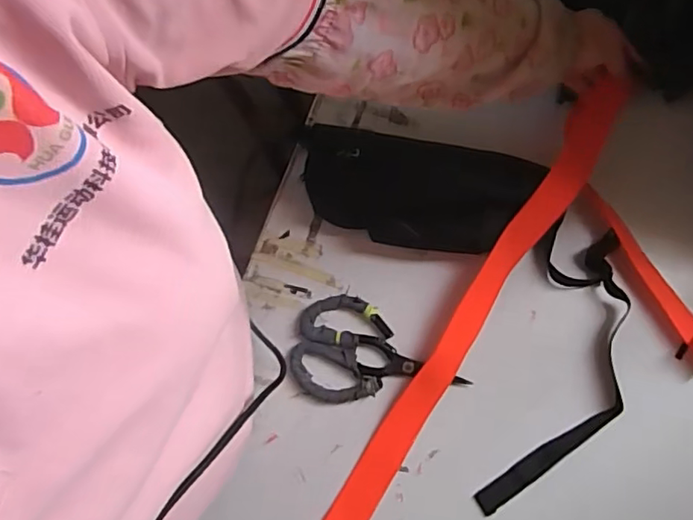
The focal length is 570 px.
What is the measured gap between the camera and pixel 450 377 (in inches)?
22.83

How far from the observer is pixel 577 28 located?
475 millimetres

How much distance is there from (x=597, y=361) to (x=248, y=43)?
0.485 metres

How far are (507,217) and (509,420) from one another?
0.208m

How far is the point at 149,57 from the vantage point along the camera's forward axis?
9.71 inches

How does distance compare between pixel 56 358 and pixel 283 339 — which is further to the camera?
pixel 283 339

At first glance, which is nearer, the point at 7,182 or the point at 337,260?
the point at 7,182

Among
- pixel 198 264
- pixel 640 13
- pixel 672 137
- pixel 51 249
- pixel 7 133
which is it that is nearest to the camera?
pixel 7 133

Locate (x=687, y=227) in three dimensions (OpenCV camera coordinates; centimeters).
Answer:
(39.5, -3.6, 60.3)

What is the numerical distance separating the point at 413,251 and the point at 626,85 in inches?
10.95

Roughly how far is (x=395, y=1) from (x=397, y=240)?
29.6cm

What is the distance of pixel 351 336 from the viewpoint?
603 mm

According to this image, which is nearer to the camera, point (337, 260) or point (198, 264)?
point (198, 264)

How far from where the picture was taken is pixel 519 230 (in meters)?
0.574

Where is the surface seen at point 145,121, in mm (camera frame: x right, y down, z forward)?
(-82, -58, 249)

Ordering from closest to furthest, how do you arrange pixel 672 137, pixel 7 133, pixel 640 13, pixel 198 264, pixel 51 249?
pixel 7 133 → pixel 51 249 → pixel 198 264 → pixel 640 13 → pixel 672 137

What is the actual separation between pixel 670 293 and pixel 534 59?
308 millimetres

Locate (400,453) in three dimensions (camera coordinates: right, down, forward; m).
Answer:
(0.058, 0.195, 0.583)

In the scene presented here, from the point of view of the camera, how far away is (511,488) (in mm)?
562

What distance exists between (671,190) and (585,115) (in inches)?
6.39

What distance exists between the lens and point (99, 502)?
0.874 ft

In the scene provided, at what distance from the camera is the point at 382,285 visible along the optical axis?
24.26 inches

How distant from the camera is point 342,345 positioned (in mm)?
601
